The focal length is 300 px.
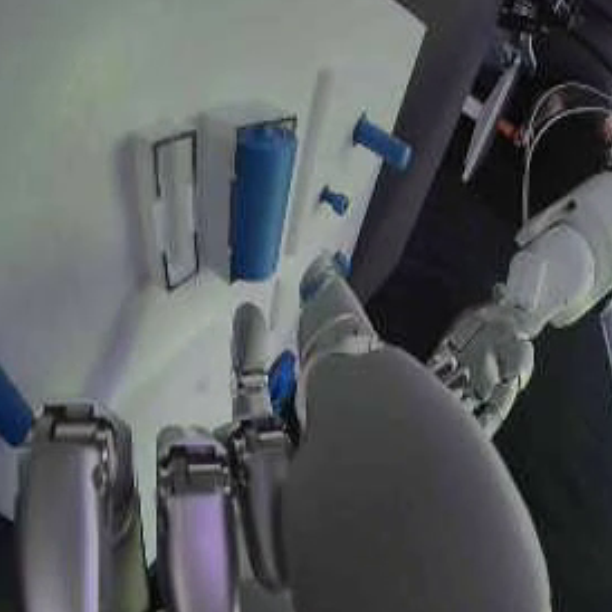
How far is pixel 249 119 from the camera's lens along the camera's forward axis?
4.84 inches

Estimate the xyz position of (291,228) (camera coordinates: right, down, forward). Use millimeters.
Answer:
(-11, -46, 225)

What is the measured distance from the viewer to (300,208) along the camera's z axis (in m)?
0.217

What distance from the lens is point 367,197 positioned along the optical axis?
0.339m

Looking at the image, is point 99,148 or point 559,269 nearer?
point 99,148

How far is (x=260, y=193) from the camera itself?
133 millimetres

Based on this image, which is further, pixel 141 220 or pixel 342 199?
pixel 342 199

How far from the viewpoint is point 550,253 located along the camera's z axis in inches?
10.79

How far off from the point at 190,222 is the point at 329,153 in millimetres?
123

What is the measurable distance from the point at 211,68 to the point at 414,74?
25.7 cm

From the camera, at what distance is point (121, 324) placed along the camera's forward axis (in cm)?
12.7

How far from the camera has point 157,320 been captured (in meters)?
0.147

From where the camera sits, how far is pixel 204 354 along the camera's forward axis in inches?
7.84

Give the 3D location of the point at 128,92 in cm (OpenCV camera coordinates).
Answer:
(-5.9, -6.2, 8.8)

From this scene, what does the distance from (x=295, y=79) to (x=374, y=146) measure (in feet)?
0.276

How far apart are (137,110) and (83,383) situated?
9.6 centimetres

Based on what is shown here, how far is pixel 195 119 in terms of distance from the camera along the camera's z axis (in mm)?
117

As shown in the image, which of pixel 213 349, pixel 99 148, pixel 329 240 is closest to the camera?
pixel 99 148

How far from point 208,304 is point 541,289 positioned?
1.082ft

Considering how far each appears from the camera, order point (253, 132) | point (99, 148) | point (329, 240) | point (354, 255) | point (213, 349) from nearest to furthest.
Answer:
1. point (99, 148)
2. point (253, 132)
3. point (213, 349)
4. point (329, 240)
5. point (354, 255)

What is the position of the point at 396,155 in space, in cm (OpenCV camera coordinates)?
(6.4, -9.0, 21.0)

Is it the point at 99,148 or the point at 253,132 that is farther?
the point at 253,132

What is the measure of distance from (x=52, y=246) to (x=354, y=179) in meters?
0.242
